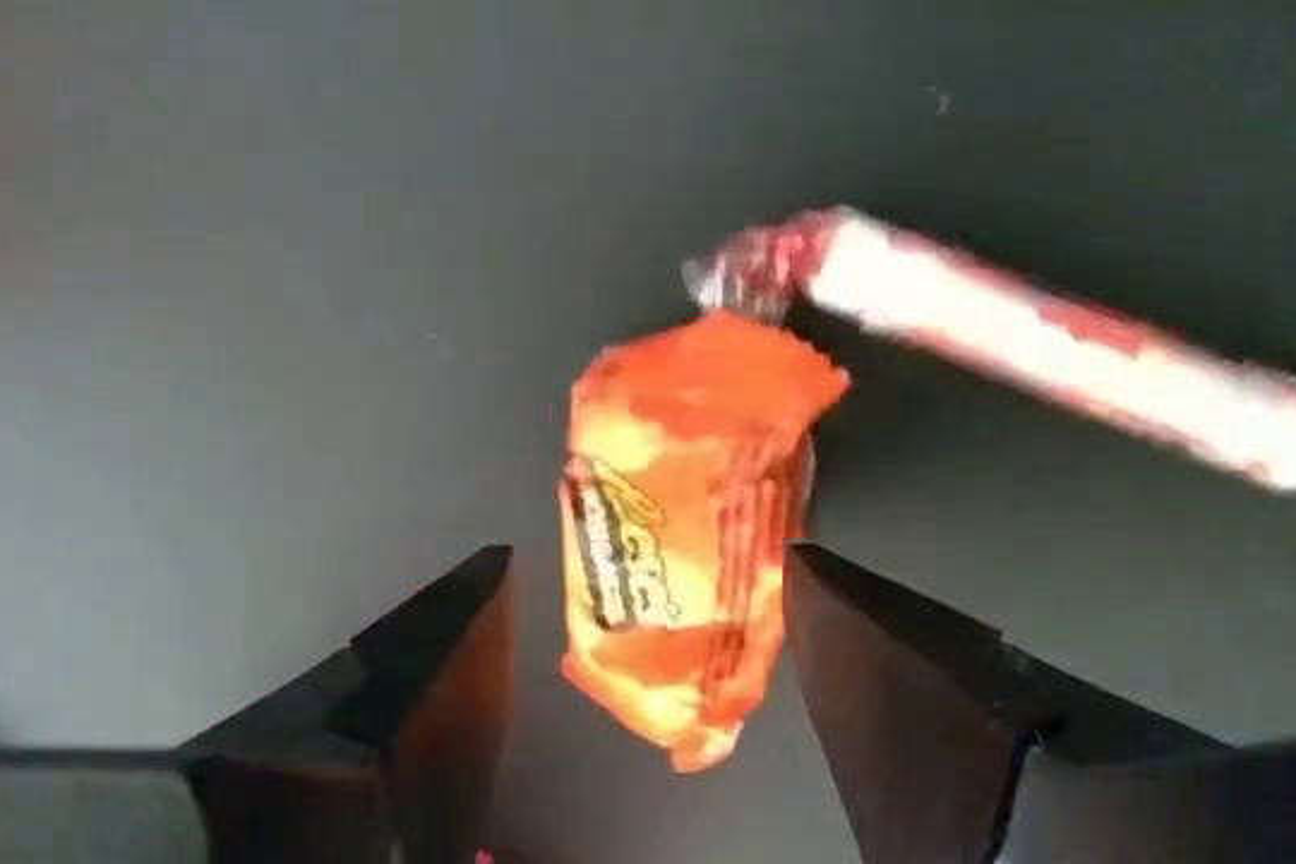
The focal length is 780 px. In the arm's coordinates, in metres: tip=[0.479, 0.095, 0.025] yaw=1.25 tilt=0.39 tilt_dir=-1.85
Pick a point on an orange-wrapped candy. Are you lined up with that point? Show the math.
Orange-wrapped candy: at (675, 553)
Where the gripper would land: (669, 577)
Offset right in the image ≈ 0.001 m
Offset up in the image ≈ 0.004 m
Image right, in the arm's axes = (cos(yaw), sin(yaw)) = (cos(1.25), sin(1.25)) = (0.315, 0.949)
Image up, in the arm's axes = (-sin(yaw), cos(yaw)) = (-0.949, 0.315)
Move = offset right × image right + offset up × image up = 0.001 × (0.315, 0.949) + 0.004 × (-0.949, 0.315) = (-0.003, 0.002) m
New position = tip + move = (0.479, 0.095) + (-0.003, 0.002) = (0.476, 0.097) m
Distance to move = √((-0.003)² + 0.002²) = 0.004 m
Lined up (within 0.02 m)? 0.004 < 0.02, so yes
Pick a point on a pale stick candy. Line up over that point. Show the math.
Pale stick candy: at (1047, 349)
Where the gripper would land: (669, 577)
Offset right in the image ≈ 0.042 m
Offset up in the image ≈ 0.035 m
Image right, in the arm's axes = (cos(yaw), sin(yaw)) = (cos(1.25), sin(1.25)) = (0.315, 0.949)
Image up, in the arm's axes = (-sin(yaw), cos(yaw)) = (-0.949, 0.315)
Move = offset right × image right + offset up × image up = 0.042 × (0.315, 0.949) + 0.035 × (-0.949, 0.315) = (-0.020, 0.051) m
New position = tip + move = (0.479, 0.095) + (-0.020, 0.051) = (0.459, 0.146) m
Distance to move = √((-0.020)² + 0.051²) = 0.055 m
Lined up before moving (within 0.02 m)? 0.055 ≥ 0.02, so no
